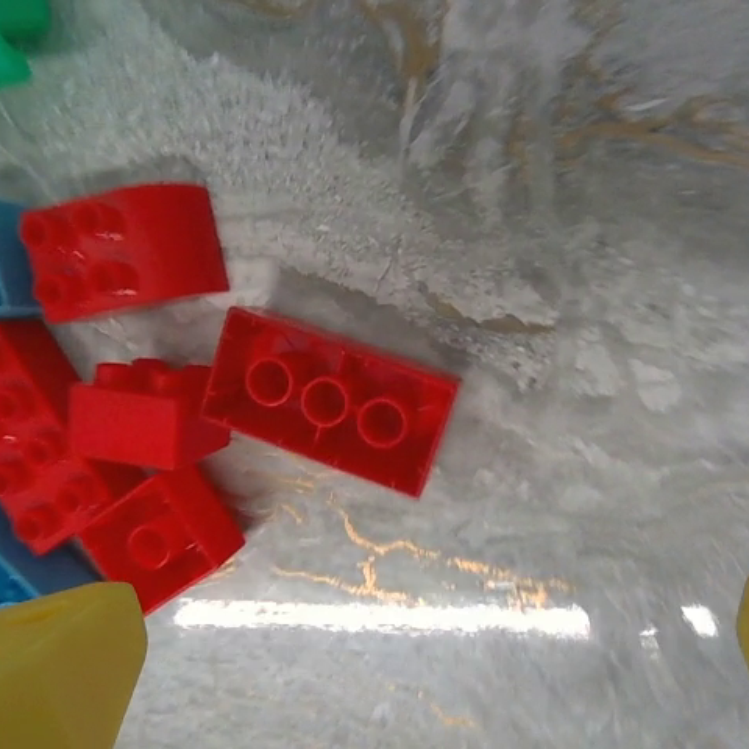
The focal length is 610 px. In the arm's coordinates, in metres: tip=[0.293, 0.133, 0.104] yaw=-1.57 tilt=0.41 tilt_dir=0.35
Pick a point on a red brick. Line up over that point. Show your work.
Red brick: at (331, 400)
Where the gripper would land: (483, 479)
Offset right in the picture ≈ -0.039 m
Offset up in the picture ≈ 0.025 m
Picture right, in the arm's axes = (cos(yaw), sin(yaw)) = (cos(-1.57), sin(-1.57)) = (0.001, -1.000)
Picture up, in the arm's axes = (-sin(yaw), cos(yaw)) = (1.000, 0.001)
Move = offset right · picture right + offset up · picture up = -0.039 · (0.001, -1.000) + 0.025 · (1.000, 0.001) = (0.025, 0.039) m
Goal = tip + move = (0.293, 0.133) + (0.025, 0.039) = (0.318, 0.172) m
Length of the move = √(0.025² + 0.039²) = 0.046 m
Lined up to begin with (within 0.02 m)? 0.046 ≥ 0.02, so no
